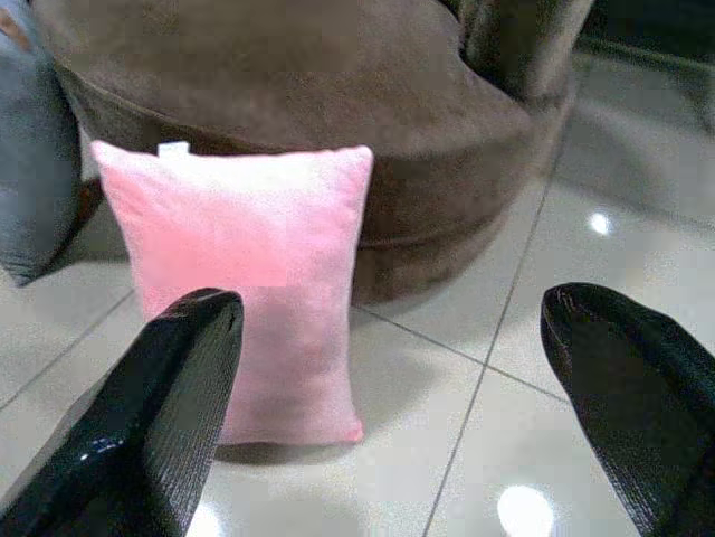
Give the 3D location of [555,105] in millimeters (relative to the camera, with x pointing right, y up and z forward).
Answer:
(268, 210, 600)

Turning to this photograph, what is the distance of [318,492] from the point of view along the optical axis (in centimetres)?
58.9

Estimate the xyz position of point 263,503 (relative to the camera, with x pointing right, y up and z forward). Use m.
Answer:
(-0.114, -0.300, 0.574)

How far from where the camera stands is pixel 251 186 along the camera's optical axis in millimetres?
440

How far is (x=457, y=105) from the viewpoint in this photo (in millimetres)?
527

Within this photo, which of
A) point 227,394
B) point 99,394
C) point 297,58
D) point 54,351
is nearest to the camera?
point 99,394

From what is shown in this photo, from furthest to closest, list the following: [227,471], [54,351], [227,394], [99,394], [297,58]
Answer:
[54,351], [227,471], [297,58], [227,394], [99,394]

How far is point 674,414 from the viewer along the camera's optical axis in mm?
66

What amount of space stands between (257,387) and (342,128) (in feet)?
0.965

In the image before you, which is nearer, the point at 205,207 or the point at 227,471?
the point at 205,207

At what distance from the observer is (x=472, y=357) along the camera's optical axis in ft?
2.459

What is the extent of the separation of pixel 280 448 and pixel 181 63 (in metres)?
0.498

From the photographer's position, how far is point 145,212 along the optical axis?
1.471 ft

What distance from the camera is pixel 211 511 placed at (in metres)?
0.565

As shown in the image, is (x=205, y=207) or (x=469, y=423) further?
(x=469, y=423)

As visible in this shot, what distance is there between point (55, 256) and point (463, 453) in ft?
2.545

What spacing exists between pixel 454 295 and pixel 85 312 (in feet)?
2.092

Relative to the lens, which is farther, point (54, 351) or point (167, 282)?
point (54, 351)

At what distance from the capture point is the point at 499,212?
0.674 meters

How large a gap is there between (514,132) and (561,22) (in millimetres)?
122

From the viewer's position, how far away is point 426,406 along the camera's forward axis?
684 millimetres

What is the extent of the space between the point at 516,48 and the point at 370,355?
18.85 inches

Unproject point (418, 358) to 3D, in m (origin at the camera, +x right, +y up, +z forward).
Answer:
(0.105, -0.152, 0.742)
